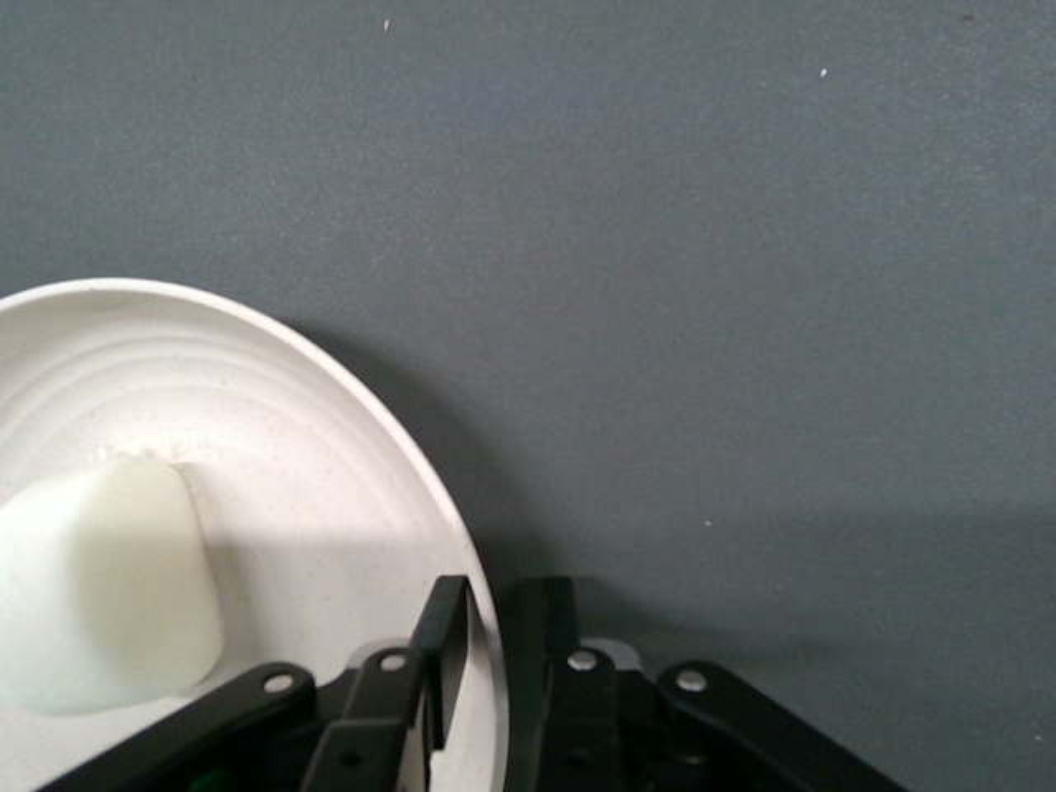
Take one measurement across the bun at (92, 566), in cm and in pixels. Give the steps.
Actual size: about 5.3 cm
Opposite edges: (74, 473), (121, 706)
Size in the image = sqrt((121 - 74)^2 + (706 - 473)^2) = 238 px
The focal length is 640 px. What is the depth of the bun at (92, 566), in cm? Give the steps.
Distance = focal length * actual size / size in the image = 640 * 5.3 / 238 = 14.3 cm
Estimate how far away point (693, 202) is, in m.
0.156
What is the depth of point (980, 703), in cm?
15.0
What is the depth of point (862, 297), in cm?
15.0
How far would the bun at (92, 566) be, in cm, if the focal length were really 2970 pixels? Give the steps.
Distance = focal length * actual size / size in the image = 2970 * 5.3 / 238 = 66.1 cm
